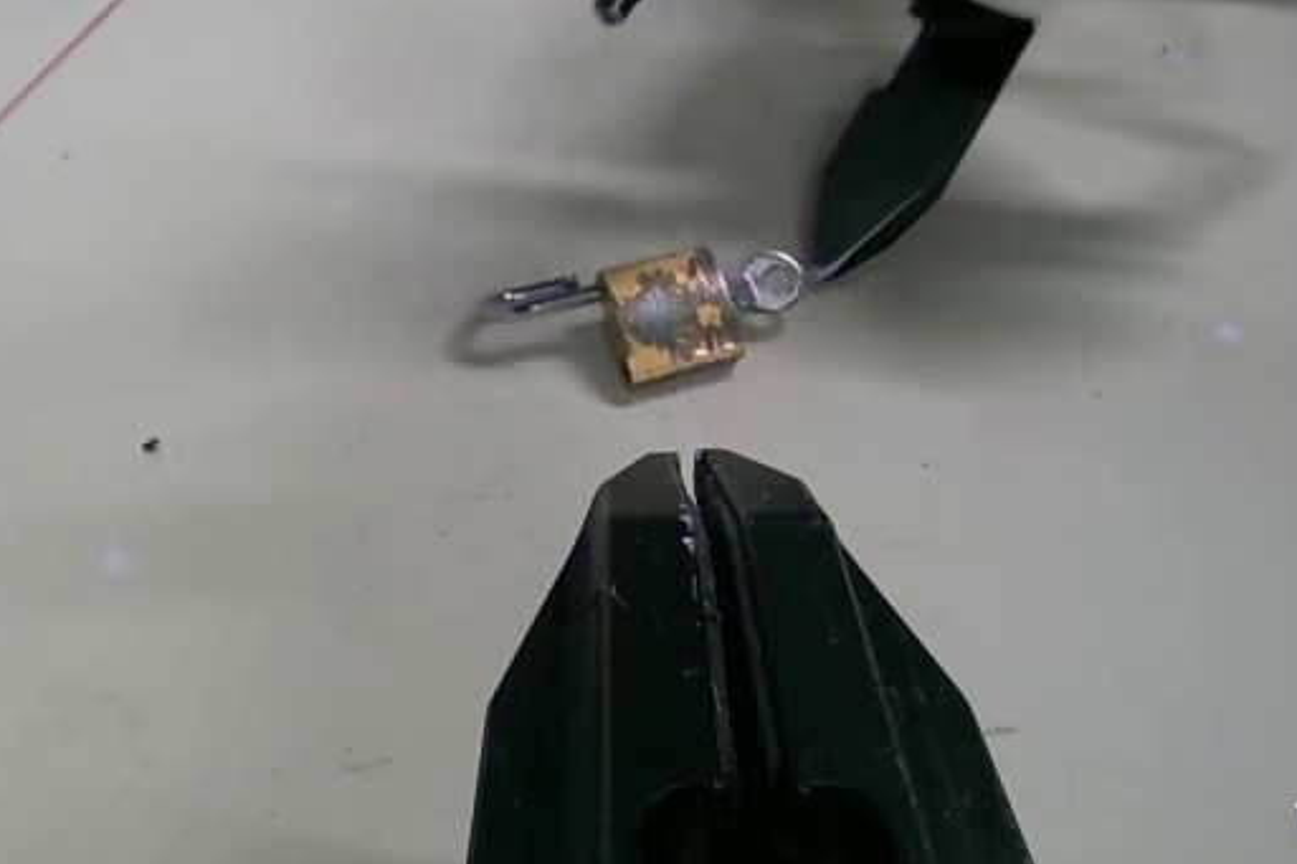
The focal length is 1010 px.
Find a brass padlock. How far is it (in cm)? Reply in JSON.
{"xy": [672, 307], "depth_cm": 18.4}
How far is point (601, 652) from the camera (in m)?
0.067
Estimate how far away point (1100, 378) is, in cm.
18.3
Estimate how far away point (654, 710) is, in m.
0.063
